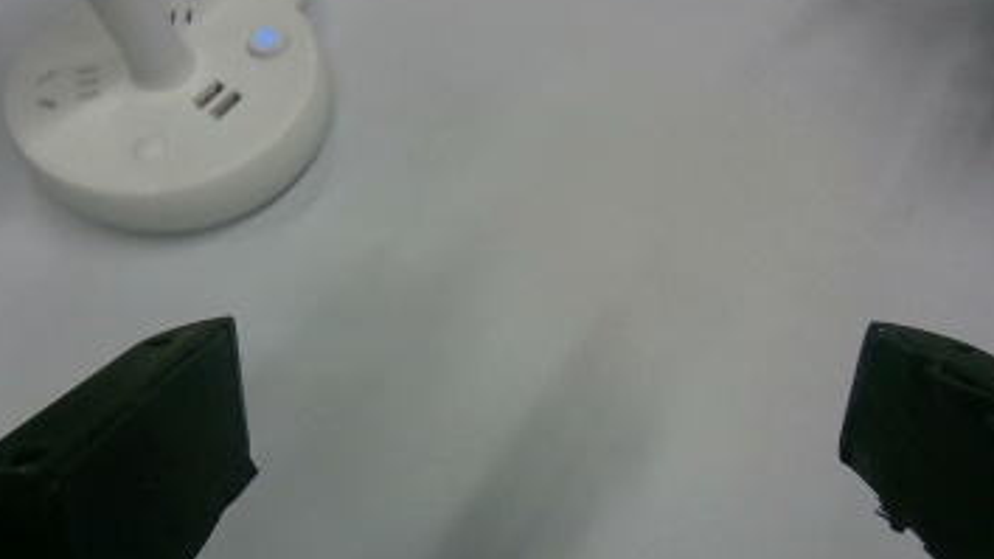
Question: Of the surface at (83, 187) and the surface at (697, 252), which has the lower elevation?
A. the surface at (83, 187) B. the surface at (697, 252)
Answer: B. the surface at (697, 252)

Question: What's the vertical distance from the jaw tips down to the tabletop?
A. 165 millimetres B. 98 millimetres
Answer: B. 98 millimetres

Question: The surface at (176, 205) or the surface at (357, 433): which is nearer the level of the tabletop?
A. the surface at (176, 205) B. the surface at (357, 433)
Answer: B. the surface at (357, 433)

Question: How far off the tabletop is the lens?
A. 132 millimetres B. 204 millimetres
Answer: B. 204 millimetres

